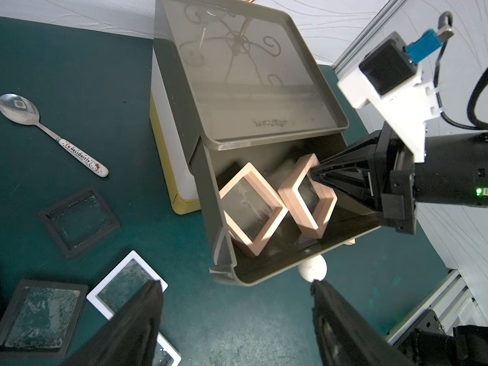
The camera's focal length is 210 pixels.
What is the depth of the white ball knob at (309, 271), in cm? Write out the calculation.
Actual span ~ 2.7 cm
Edge pixels: (301, 275), (326, 264)
Span in the image = sqrt((326 - 301)**2 + (275 - 264)**2) = 27 px
Distance = focal length * actual span / span in the image = 210 * 2.7 / 27 = 21.0 cm
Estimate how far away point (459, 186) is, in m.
0.160
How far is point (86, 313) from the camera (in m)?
0.256
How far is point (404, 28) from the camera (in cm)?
61.7
